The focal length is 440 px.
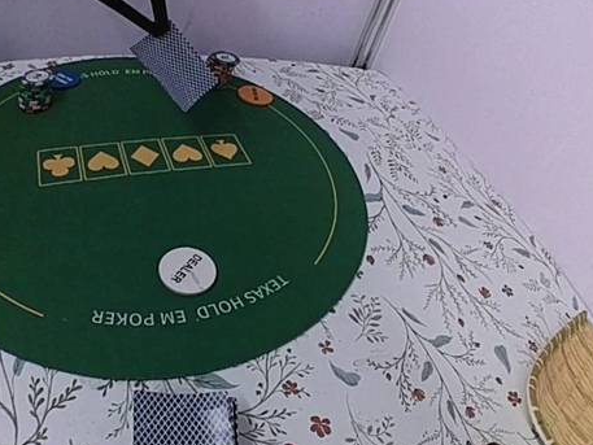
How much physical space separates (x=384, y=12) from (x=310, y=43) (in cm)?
15.5

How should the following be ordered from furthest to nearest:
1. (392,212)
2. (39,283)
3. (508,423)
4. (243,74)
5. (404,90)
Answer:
(404,90) → (243,74) → (392,212) → (508,423) → (39,283)

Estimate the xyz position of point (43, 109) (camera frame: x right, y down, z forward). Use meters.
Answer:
(-0.290, -0.135, 0.444)

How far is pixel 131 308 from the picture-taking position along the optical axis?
311 millimetres

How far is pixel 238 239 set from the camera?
394 mm

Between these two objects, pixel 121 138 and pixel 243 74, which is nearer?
pixel 121 138

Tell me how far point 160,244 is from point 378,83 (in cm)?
55.5

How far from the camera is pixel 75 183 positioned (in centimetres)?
38.1

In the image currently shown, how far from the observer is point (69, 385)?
0.838 feet

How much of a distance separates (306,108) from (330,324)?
353mm

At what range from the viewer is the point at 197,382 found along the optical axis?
0.289m

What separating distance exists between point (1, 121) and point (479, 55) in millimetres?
664

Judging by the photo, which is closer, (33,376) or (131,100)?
(33,376)

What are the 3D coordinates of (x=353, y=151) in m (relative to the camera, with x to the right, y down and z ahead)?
(0.074, -0.093, 0.567)

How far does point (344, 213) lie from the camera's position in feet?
1.531

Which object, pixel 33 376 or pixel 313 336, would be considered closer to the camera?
pixel 33 376

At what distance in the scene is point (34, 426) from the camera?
0.227m

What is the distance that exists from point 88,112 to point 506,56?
1.879 ft

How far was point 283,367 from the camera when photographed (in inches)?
12.51

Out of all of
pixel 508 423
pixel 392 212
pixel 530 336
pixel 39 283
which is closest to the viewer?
pixel 39 283

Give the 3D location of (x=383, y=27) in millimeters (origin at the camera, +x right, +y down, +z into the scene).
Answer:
(169, -376, 791)

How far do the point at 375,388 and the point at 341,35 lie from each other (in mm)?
681

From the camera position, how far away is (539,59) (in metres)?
0.529
